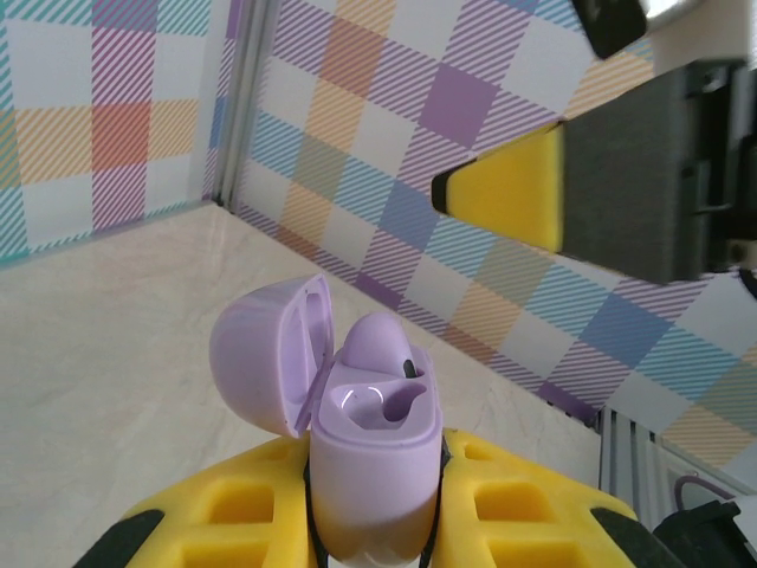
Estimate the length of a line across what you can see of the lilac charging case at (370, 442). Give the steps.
True size ≈ 4.5 cm
Edge pixels: (264, 287), (430, 529)
Size in pixels = sqrt((430 - 264)^2 + (529 - 287)^2) = 293 px
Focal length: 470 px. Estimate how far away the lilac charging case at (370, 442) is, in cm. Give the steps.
Distance from the camera = focal length * true size / size in pixels = 470 * 4.5 / 293 = 7.2 cm
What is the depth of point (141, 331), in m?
0.518
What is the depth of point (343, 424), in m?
0.066
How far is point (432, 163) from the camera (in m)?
0.685
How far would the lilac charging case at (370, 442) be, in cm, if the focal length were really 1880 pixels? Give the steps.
Distance from the camera = focal length * true size / size in pixels = 1880 * 4.5 / 293 = 28.9 cm
